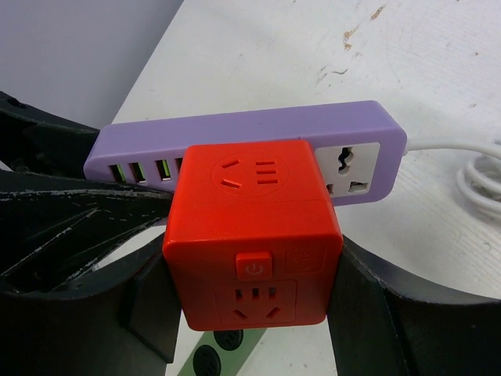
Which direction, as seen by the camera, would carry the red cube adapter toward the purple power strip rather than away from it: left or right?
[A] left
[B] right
B
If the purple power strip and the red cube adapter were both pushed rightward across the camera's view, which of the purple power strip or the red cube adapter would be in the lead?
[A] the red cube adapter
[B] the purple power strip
B
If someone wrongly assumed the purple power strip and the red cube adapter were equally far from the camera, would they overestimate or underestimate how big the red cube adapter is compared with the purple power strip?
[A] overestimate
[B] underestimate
A
